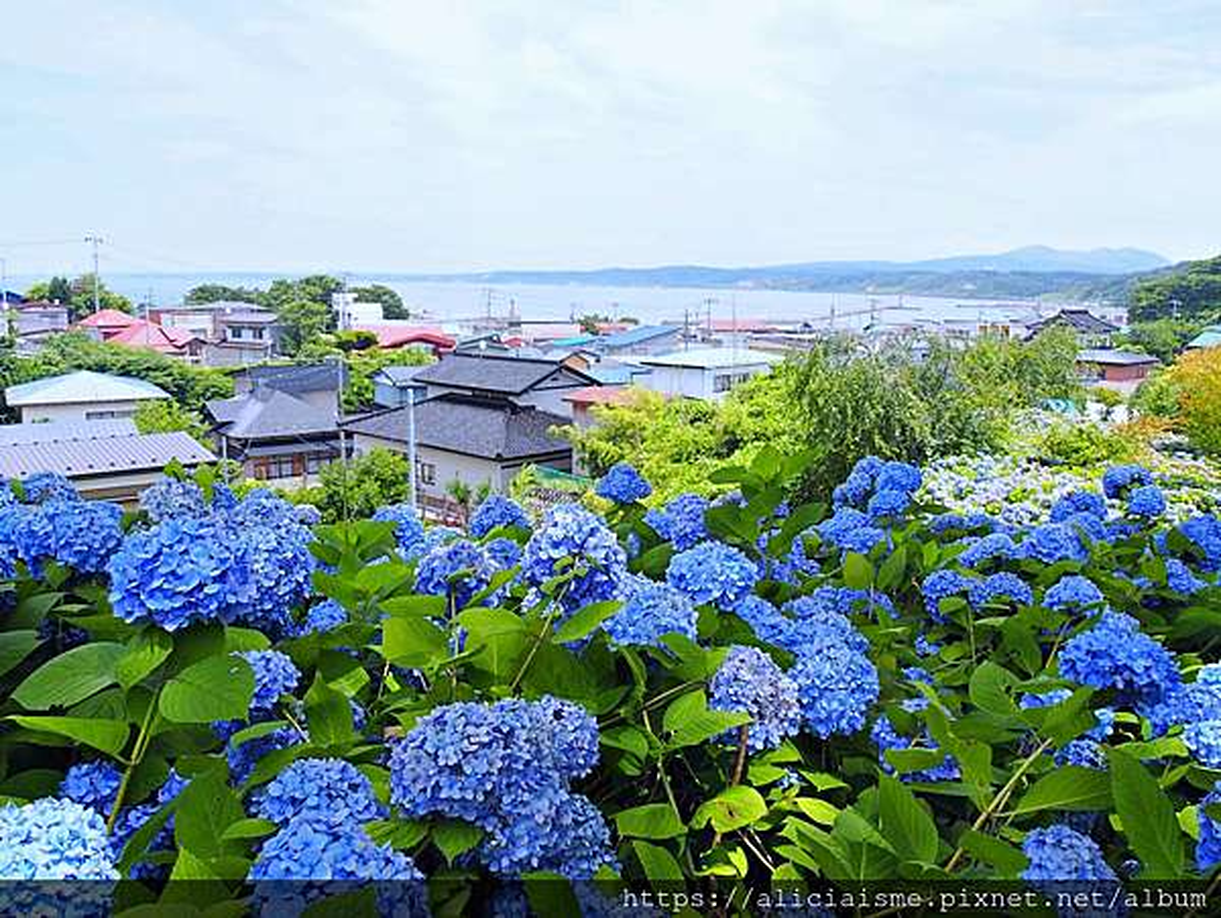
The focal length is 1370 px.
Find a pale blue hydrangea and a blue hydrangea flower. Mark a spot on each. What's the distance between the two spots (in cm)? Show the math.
Pale blue hydrangea: pixel (320, 794), depth ≈ 164.8 cm
Blue hydrangea flower: pixel (180, 575), depth ≈ 167.6 cm
Difference across the image ≈ 31.7 cm
Depth difference = 167.6 - 164.8 = 2.8 cm
Straight-line distance = √(difference across the image² + depth difference²) = √(31.7² + 2.8²) = 31.8 cm
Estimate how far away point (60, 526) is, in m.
1.786
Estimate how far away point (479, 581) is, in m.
1.783
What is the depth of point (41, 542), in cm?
178.1
